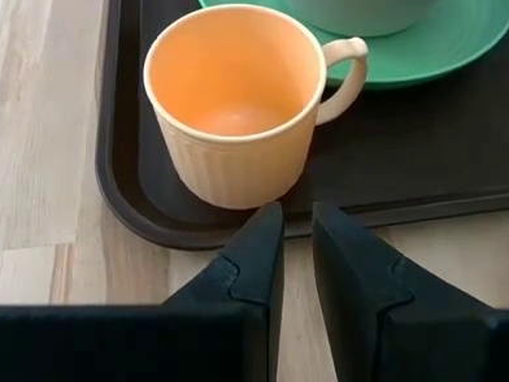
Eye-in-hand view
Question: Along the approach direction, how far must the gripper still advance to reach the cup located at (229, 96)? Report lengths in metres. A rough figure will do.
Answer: 0.16

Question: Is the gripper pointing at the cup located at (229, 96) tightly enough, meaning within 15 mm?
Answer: Nope.

